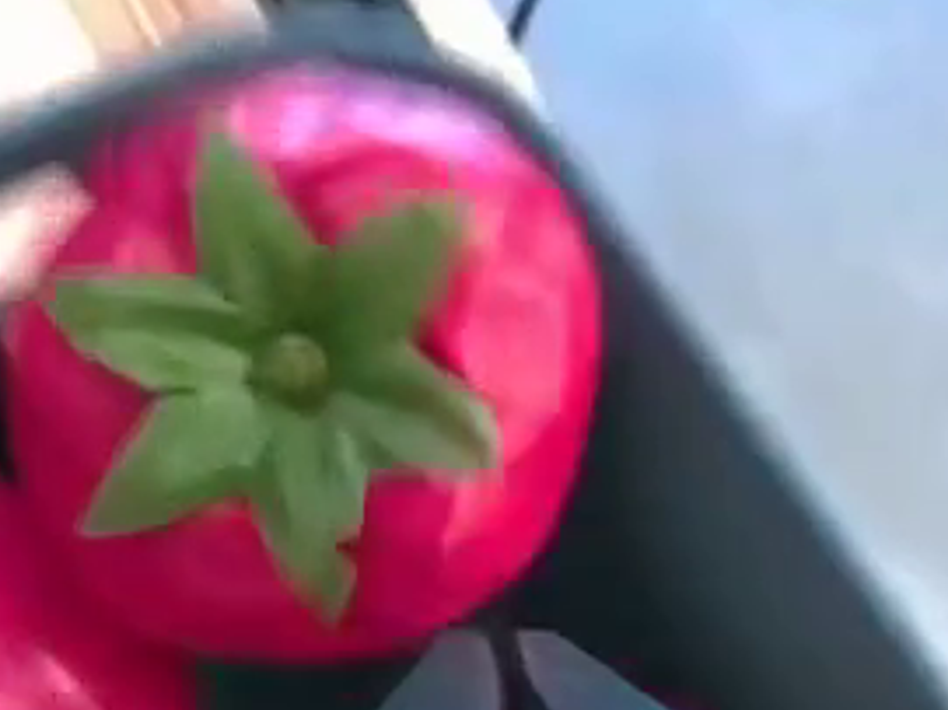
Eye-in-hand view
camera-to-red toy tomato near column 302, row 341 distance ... 11.1 cm.
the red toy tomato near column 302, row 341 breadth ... 6.2 cm.
